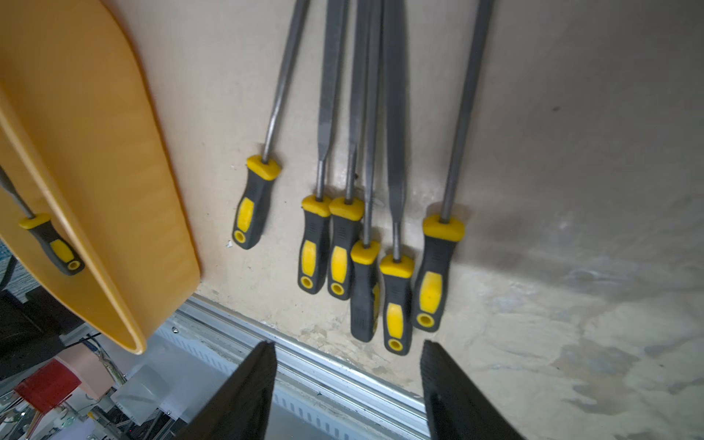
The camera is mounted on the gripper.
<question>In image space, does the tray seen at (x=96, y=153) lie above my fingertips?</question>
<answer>yes</answer>
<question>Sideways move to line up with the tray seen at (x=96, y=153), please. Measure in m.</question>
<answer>0.13 m left</answer>
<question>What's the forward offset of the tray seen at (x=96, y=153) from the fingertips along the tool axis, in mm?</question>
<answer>66 mm</answer>
